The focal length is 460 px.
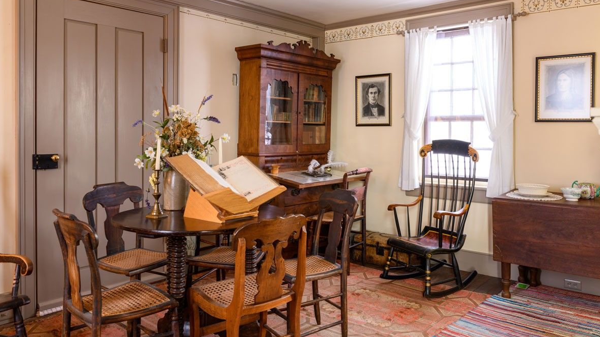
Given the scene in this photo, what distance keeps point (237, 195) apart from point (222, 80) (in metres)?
2.31

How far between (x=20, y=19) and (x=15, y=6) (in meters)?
0.09

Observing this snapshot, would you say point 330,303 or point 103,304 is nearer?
point 103,304

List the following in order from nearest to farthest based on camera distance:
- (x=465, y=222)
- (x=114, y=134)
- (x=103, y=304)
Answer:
1. (x=103, y=304)
2. (x=114, y=134)
3. (x=465, y=222)

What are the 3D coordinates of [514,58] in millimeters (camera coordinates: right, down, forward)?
(1912, -983, 4031)

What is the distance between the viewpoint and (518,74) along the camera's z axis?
4.01 metres

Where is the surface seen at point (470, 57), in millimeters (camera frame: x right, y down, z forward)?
(1631, -1062, 4344)

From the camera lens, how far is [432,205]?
4.36 metres

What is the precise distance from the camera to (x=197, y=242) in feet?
11.7

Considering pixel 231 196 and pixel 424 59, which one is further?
pixel 424 59

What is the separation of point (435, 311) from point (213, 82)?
9.16ft

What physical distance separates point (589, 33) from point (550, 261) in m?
1.88

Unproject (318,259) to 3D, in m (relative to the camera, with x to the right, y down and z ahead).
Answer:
(0.12, 0.59, 2.95)

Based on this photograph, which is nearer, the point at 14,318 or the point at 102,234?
the point at 14,318

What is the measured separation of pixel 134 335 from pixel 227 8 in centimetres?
309

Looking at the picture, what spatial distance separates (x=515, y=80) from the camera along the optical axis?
4.03 meters

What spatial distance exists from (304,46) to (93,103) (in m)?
2.12

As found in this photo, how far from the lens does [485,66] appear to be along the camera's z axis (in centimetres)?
410

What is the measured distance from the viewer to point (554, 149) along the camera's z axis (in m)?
3.86

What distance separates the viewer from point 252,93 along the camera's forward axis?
4432 millimetres

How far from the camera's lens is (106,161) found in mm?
3634

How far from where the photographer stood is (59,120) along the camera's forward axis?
3365 mm

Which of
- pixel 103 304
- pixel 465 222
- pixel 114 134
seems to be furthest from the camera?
pixel 465 222
